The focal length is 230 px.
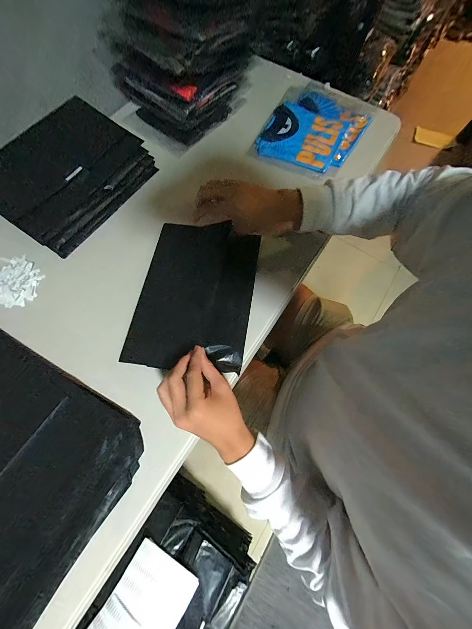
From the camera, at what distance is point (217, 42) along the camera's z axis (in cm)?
47.1

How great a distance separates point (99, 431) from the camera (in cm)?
33.4

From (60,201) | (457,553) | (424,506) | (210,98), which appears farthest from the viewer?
(210,98)

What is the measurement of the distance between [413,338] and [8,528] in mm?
529

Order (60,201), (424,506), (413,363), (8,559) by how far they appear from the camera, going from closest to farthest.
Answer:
(424,506) → (413,363) → (8,559) → (60,201)

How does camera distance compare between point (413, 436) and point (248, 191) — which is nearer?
point (413, 436)

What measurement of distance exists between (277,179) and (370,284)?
40.69 inches

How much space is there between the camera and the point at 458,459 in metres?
0.162

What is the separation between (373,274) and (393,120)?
78.0 centimetres

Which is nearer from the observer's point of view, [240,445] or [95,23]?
[240,445]

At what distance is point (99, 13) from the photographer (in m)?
0.420

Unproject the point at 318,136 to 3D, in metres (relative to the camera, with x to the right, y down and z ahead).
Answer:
(0.189, -0.406, 0.532)

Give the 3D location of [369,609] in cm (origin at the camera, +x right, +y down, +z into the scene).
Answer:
(11.5, 25.4, 20.0)

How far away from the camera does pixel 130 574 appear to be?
633mm

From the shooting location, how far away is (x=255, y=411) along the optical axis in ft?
1.792

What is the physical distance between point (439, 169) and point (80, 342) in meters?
0.719

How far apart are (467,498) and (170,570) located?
2.756ft

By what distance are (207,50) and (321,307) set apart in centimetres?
59.0

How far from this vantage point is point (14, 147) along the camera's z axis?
1.293ft

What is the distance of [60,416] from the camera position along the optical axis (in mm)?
335

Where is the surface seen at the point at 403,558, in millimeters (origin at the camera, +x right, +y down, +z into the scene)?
(122, 178, 170)

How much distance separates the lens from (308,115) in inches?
21.78

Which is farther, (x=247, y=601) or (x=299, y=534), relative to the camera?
(x=247, y=601)
